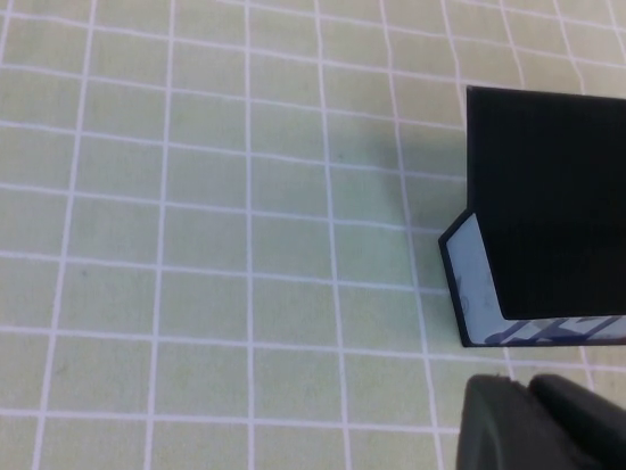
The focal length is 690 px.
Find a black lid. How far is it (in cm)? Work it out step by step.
Position in the image: (546, 153)
Edge pixels: (546, 93), (546, 316)
Apparent size = 316 - 93 = 223 px
Actual size ~ 12.4 cm
Distance from the camera = focal length * actual size / apparent size = 690 * 12.4 / 223 = 38.4 cm
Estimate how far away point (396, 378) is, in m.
0.35
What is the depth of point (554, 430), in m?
0.09
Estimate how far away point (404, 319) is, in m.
0.37
